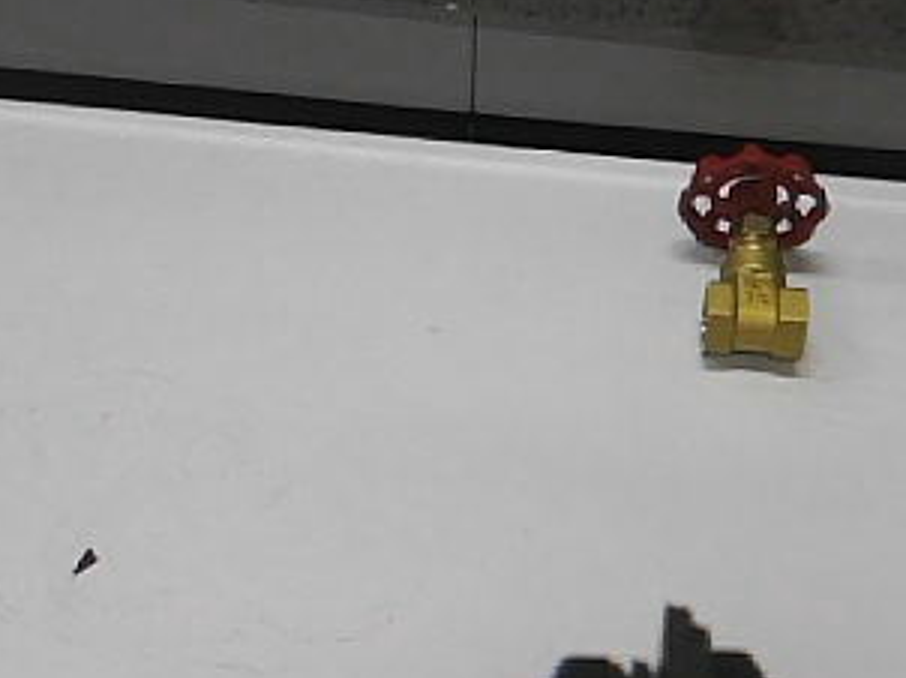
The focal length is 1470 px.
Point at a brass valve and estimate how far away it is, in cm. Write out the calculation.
Position in the image: (751, 202)
Edge pixels: (742, 352), (759, 149)
Apparent span = √((759 - 742)² + (352 - 149)²) = 204 px
Physical span ≈ 7.1 cm
Distance = focal length · physical span / apparent span = 1470 · 7.1 / 204 = 51.2 cm
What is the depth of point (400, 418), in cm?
46.0
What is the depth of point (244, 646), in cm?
39.0
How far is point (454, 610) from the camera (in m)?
0.406
